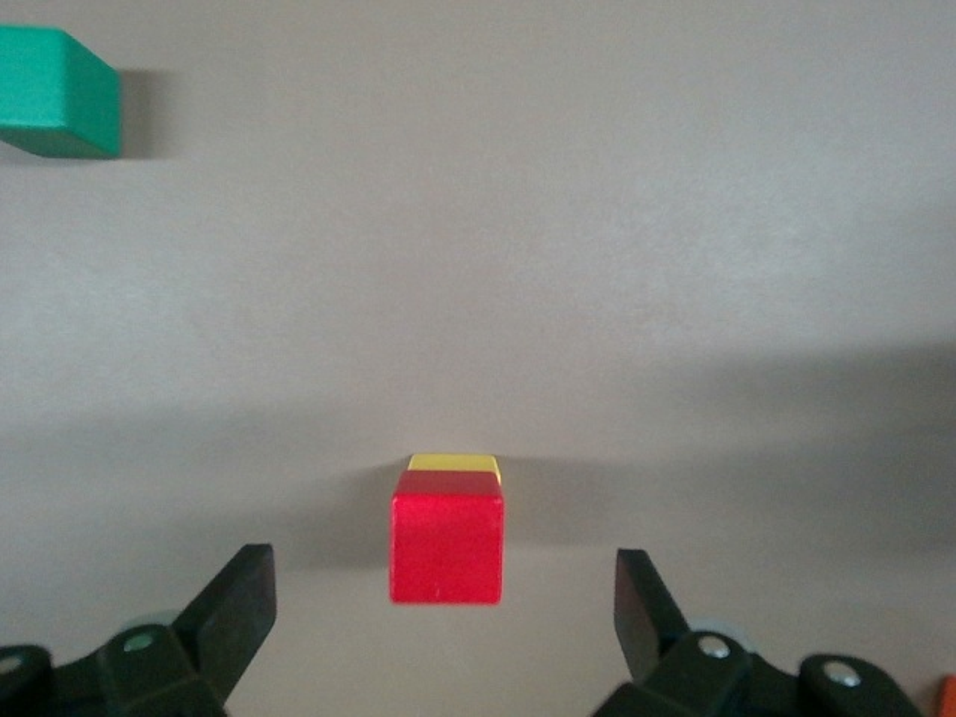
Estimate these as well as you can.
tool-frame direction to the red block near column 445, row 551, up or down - Down
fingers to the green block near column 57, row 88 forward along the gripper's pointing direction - 5.6 in
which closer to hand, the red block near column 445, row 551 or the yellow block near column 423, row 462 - The red block
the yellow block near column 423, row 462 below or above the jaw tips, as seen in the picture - Above
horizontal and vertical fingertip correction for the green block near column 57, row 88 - Left: 8.1 in and up: 7.5 in
